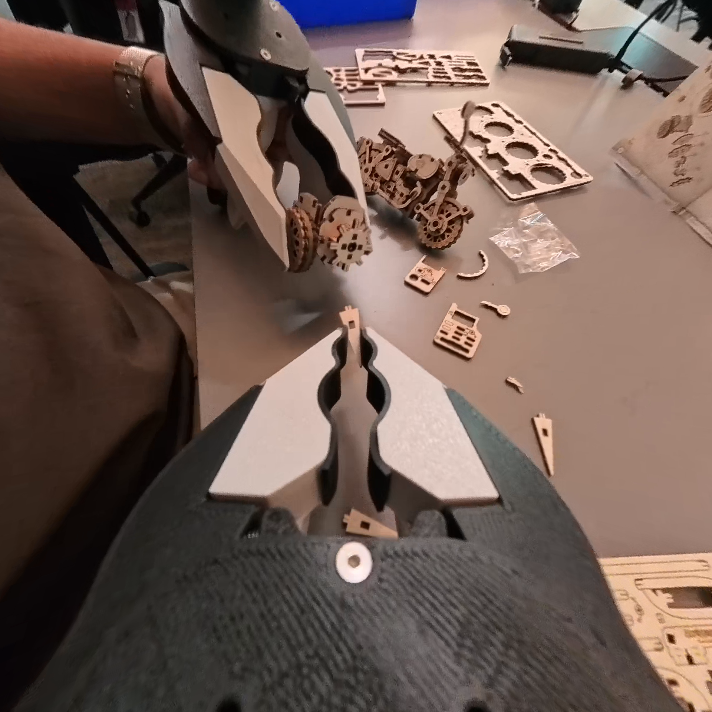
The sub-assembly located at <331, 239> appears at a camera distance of 16.0 centimeters.
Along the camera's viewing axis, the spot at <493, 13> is 49.8 centimeters out.
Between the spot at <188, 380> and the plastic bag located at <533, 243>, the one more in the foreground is the spot at <188, 380>.
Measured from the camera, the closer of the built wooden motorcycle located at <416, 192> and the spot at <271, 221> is the spot at <271, 221>.
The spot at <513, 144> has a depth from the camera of 31.8 centimeters.
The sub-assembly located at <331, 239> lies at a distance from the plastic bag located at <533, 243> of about 18.5 centimeters.
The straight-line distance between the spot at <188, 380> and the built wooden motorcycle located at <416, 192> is 21.9 centimeters.
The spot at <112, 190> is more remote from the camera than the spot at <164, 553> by 128.2 centimeters.
